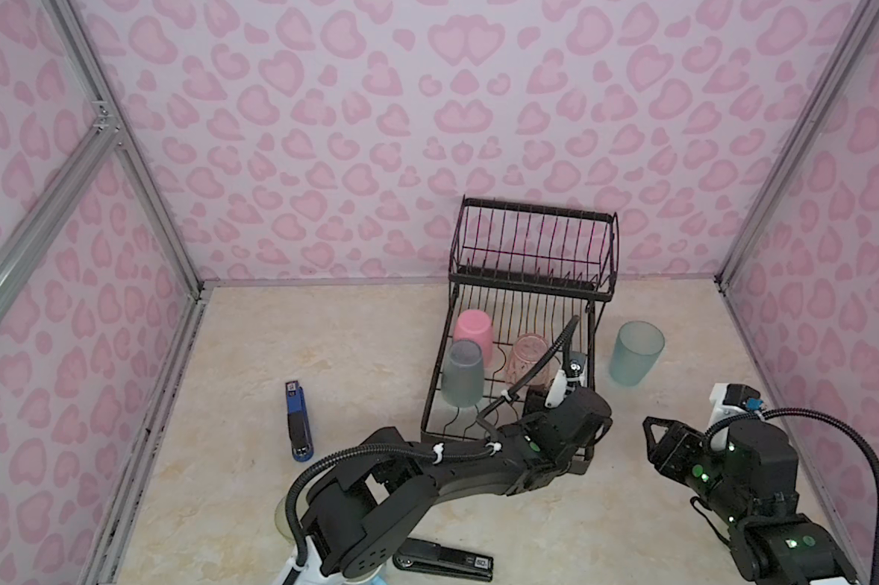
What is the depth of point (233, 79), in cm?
92.2
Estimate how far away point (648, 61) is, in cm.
91.1
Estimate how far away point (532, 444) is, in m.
0.713
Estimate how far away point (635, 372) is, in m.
1.037
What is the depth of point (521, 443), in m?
0.702
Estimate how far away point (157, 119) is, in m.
0.971
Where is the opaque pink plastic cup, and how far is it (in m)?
(475, 325), 0.990 m
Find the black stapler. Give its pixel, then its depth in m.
(410, 553), 0.806 m
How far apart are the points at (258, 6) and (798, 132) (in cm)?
92.6
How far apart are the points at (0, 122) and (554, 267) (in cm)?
98.2
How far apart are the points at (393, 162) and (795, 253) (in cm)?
77.7
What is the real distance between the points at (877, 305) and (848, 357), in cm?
10.3
